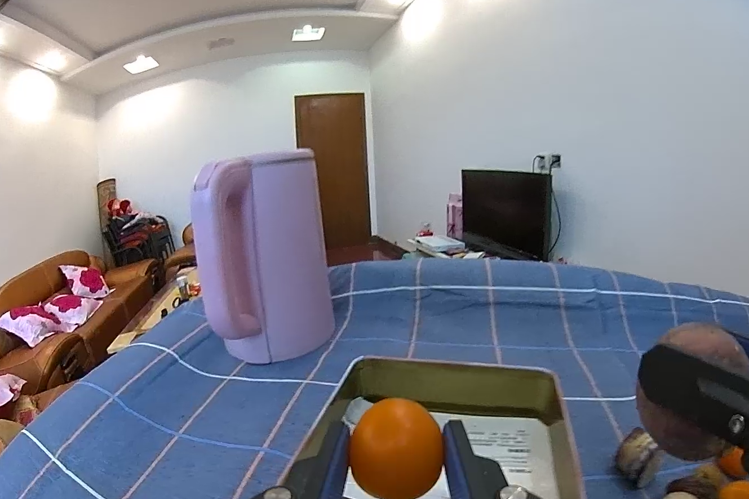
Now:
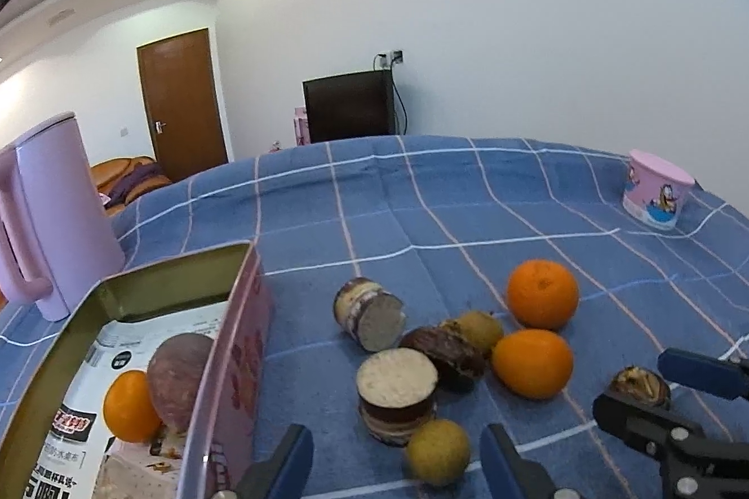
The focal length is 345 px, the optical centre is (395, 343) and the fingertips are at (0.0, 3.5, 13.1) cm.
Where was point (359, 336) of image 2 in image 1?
[640, 476]
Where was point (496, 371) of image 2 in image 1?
out of view
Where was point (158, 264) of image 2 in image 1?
[444, 364]
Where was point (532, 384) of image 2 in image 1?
out of view
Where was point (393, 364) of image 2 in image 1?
out of view
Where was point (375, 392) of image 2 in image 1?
out of view
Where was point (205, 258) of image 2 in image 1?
[500, 373]
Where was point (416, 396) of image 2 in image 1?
out of view
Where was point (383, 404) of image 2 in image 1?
out of view
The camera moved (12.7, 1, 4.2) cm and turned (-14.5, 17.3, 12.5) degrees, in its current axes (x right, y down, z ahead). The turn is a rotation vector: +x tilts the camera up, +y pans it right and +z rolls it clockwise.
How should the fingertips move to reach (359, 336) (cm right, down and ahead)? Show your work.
Same point in image 1: (640, 476)
Lens distortion: too large to triangulate
Estimated depth ~ 18.0 cm
Right of the camera = (x - centre x) * depth / focal length = (359 - 395) * 18.0 / 345 = -1.9 cm
Down from the camera = (y - centre y) * depth / focal length = (336 - 343) * 18.0 / 345 = -0.4 cm
Offset = (right, down, depth) - fingertips = (-1.9, -0.4, 18.0) - (0.0, 3.5, 13.1) = (-1.9, -3.9, 4.9) cm
Is that point where the fingertips would close? no
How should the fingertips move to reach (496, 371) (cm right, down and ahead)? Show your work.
Same point in image 1: out of view, so can't triangulate
Estimated depth ~ 16.5 cm
Right of the camera ~ 5.0 cm
Down from the camera ~ 1.4 cm
Offset = (right, down, depth) - fingertips = (5.0, 1.4, 16.5) - (0.0, 3.5, 13.1) = (5.0, -2.1, 3.4) cm
Is that point where the fingertips would close? no
